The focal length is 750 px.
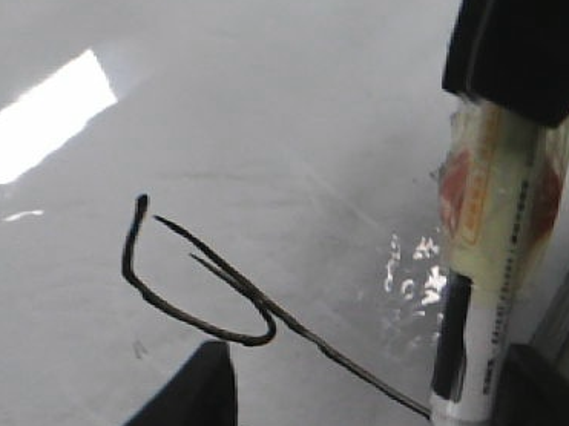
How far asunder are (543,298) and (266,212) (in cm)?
10.8

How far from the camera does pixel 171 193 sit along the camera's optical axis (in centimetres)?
25.8

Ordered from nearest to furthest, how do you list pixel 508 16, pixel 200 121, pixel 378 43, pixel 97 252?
pixel 508 16
pixel 97 252
pixel 200 121
pixel 378 43

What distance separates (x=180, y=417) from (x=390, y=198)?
19.7 centimetres

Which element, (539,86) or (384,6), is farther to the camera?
(384,6)

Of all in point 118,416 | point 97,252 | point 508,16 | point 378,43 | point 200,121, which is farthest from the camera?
point 378,43

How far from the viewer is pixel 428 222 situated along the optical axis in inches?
10.97

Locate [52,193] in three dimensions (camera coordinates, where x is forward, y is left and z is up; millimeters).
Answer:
(247, 72, 6)

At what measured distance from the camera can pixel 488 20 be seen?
0.489 feet

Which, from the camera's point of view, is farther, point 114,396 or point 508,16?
point 114,396

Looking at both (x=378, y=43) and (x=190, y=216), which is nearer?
(x=190, y=216)

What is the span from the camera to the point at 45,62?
0.884ft

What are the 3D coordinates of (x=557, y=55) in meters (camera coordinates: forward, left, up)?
(0.147, -0.055, 0.032)

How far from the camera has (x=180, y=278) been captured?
0.802ft

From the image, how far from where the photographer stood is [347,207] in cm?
27.3

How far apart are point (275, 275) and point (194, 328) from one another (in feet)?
0.106

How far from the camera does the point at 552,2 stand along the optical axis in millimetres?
143

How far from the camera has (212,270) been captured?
0.815 feet

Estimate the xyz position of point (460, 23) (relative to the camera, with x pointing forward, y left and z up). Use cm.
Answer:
(17.3, -4.1, 4.4)

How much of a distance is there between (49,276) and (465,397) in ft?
0.429

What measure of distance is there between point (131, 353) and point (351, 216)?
89 millimetres

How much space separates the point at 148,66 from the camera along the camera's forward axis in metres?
0.280

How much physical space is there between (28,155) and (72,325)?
59 mm
